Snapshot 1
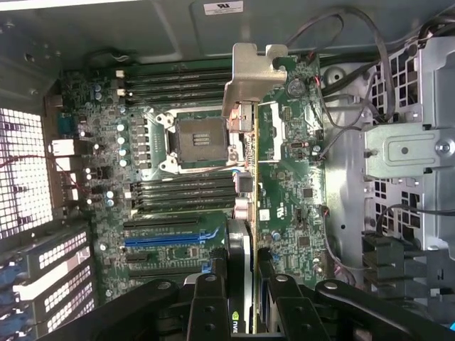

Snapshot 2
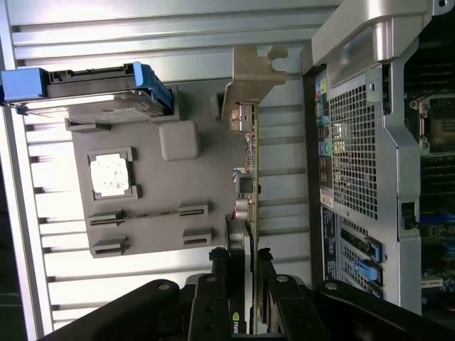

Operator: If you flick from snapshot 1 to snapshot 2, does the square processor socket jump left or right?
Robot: Left
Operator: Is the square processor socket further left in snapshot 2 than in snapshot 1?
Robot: Yes
